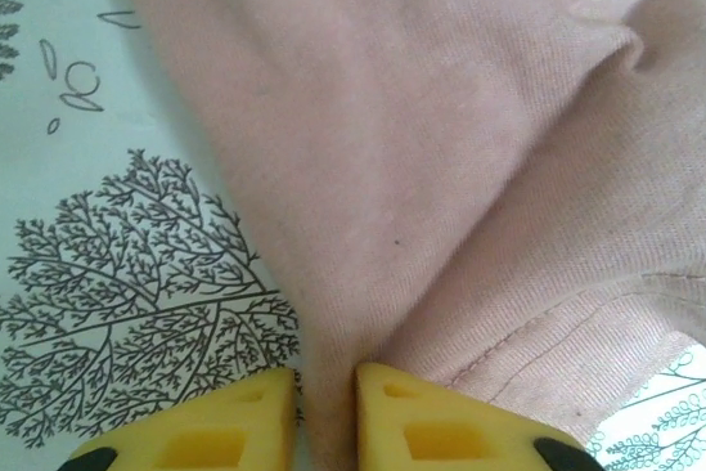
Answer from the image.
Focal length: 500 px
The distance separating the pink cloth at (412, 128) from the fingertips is 2 in.
